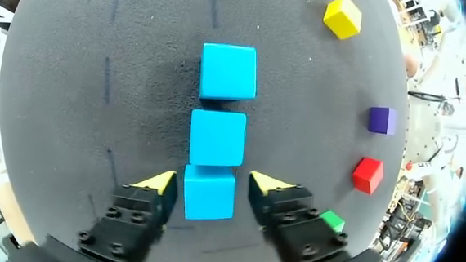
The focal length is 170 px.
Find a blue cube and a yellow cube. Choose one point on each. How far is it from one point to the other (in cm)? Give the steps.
Blue cube: pixel (229, 66), depth ≈ 9.2 cm
Yellow cube: pixel (343, 15), depth ≈ 10.6 cm
Gap in the image plane ≈ 12.8 cm
Depth gap = 10.6 - 9.2 = 1.4 cm
Total distance = sqrt(gap in the image plane^2 + depth gap^2) = sqrt(12.8^2 + 1.4^2) = 12.9 cm
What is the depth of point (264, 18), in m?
0.12
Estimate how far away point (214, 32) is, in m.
0.12
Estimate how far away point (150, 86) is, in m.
0.12
